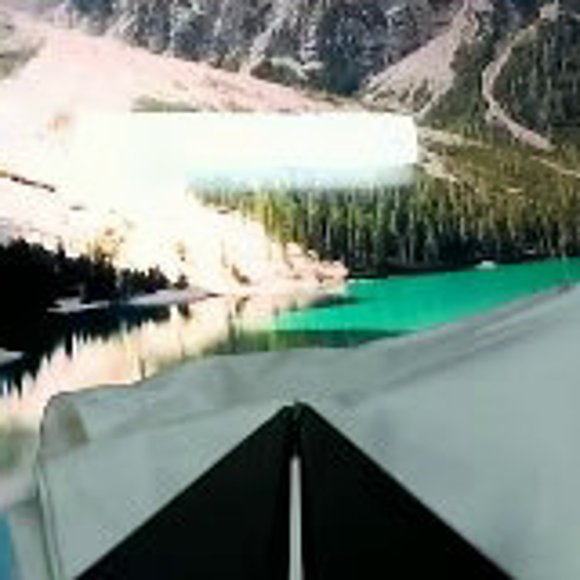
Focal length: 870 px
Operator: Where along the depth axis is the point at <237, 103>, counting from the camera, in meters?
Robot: ~0.534 meters.
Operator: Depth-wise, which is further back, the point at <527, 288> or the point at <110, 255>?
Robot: The point at <527, 288>.
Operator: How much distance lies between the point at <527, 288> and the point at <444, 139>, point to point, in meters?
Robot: ~0.112 meters.
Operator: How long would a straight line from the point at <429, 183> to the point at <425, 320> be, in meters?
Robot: ~0.090 meters.
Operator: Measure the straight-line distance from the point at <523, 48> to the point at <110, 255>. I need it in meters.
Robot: ~0.323 meters.
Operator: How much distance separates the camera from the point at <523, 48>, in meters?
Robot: ~0.608 meters.
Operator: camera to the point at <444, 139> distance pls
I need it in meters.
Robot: ~0.577 meters.
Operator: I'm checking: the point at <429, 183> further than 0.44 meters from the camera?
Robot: Yes.
